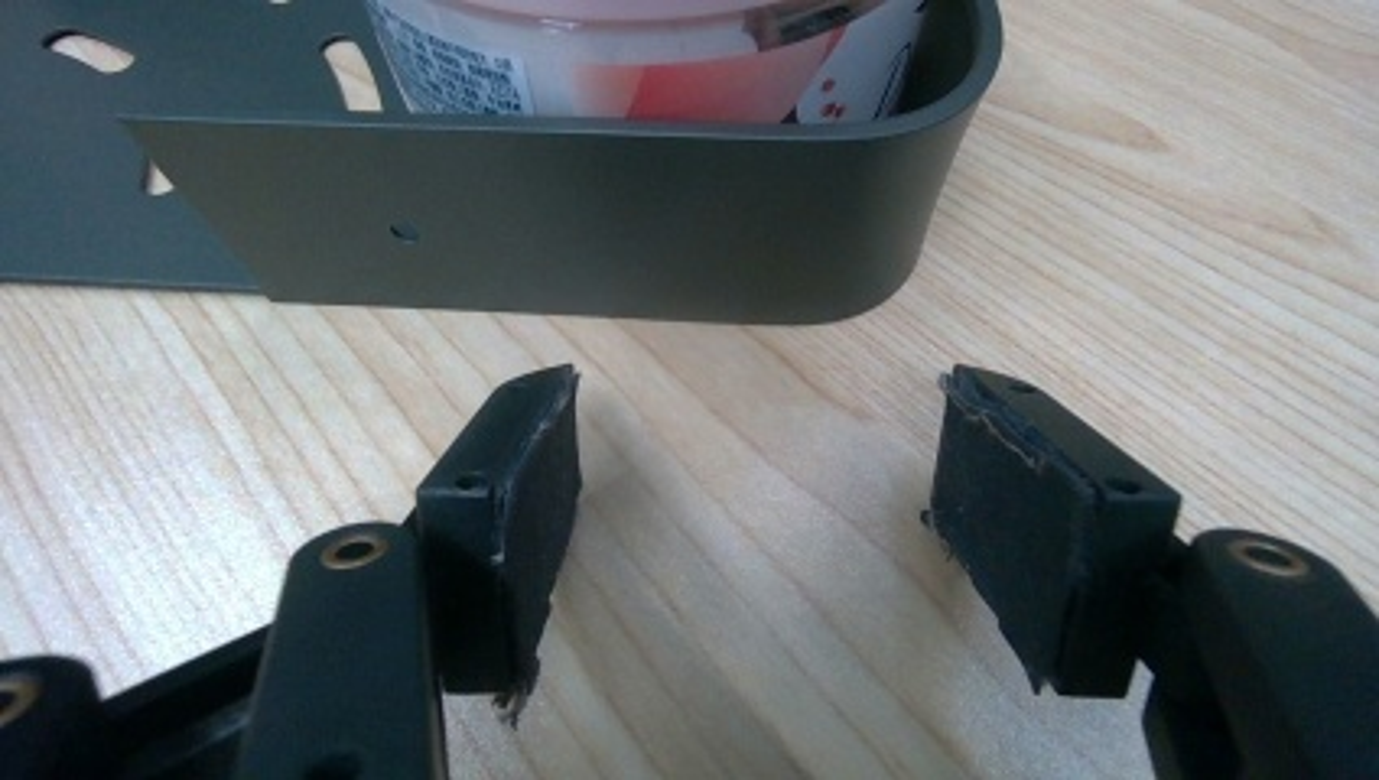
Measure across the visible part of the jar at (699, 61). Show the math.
Actual size ≈ 7.7 cm
Opposite edges: (388, 61), (909, 61)
Size in pixels = 909 - 388 = 521 px
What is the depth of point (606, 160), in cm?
9.4
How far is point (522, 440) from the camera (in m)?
0.074
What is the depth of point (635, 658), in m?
0.097
